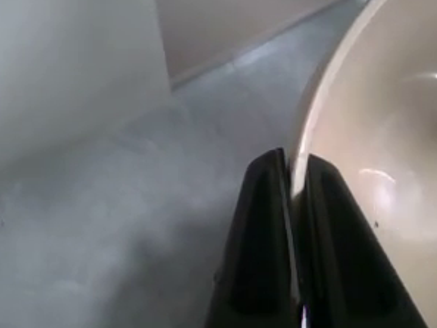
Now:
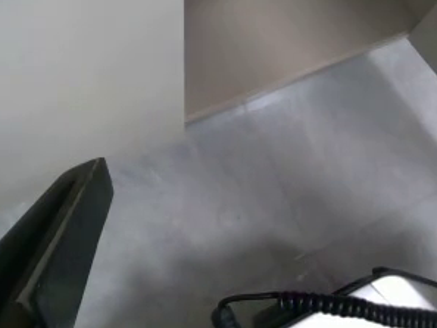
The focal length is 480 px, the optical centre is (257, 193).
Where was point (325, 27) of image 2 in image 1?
out of view
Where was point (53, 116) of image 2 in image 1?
[27, 90]
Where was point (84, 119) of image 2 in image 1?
[62, 91]
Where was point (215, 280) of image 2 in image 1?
[219, 242]
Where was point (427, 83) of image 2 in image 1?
hidden
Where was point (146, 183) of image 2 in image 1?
[140, 151]
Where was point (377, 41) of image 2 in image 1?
out of view
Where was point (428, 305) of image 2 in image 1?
hidden
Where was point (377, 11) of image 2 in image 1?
out of view
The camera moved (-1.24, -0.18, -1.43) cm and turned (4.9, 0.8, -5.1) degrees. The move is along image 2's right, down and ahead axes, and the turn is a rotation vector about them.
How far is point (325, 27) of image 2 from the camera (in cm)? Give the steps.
In image 1: out of view, so can't triangulate
Depth ≈ 74.7 cm
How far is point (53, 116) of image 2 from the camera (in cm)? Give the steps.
In image 1: (27, 90)
Lens distortion: small
Corrected for the turn = (27, 90) rotated by (-4.9, -0.8, 5.1) degrees = (31, 112)
Shift in x = 31 - 53 = -22 px
Pixels from centre = 31 - 257 = -226 px
Depth = (focal length × move right - pixels from centre × move ahead) / shift = (480 × (-1.24) - (-226) × (-1.43)) / (-22) = (-595.2 - 323.18) / (-22) = -918.38 / (-22) = 41.7 cm
